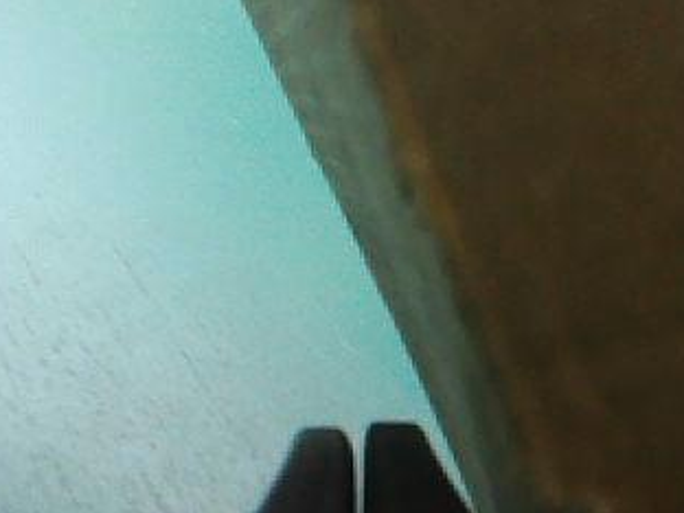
Question: What's farther from the viewpoint: the spot at x=189, y=9 or the spot at x=47, y=509?
Answer: spot at x=189, y=9

Question: Quick one: depth of the spot at x=71, y=12 (mm)? Leave out the unit.
Answer: 562

Question: quick check: the spot at x=5, y=430 or the spot at x=90, y=248 closer to cam?
Answer: spot at x=5, y=430

Question: distance camera the spot at x=128, y=77
Report lengths in mm. Leave out the unit.
Answer: 550

Question: what is distance between the spot at x=47, y=509 and the spot at x=128, y=77
Report lengths in mm. Leave out the unit.
Answer: 268

